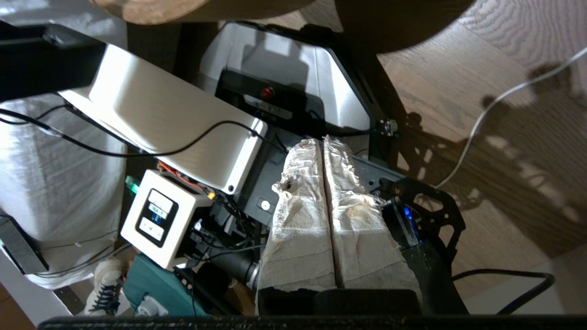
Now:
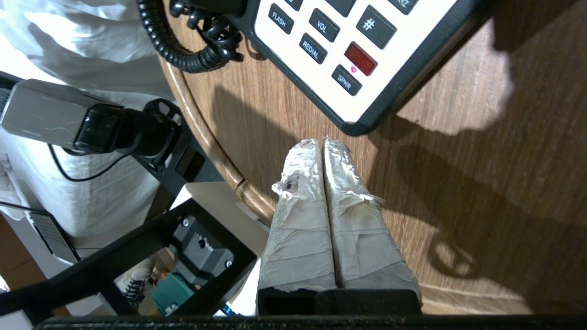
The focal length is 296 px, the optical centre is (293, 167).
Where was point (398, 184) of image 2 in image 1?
out of view
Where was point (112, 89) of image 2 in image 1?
hidden
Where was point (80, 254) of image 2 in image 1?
[47, 260]
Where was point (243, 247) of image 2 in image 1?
[92, 39]
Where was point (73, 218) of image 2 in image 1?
[32, 214]
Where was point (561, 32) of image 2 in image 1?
out of view
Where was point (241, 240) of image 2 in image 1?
[92, 38]
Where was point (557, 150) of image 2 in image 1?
out of view
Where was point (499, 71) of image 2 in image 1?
out of view
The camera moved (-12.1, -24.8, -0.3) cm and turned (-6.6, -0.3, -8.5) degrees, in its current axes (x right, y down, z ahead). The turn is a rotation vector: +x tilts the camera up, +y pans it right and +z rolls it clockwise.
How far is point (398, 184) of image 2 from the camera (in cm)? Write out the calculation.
Same point in image 1: out of view, so can't triangulate
Depth ≈ 17.5 cm
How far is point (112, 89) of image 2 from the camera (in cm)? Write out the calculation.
Same point in image 1: hidden, so can't triangulate
Depth ≈ 57.0 cm
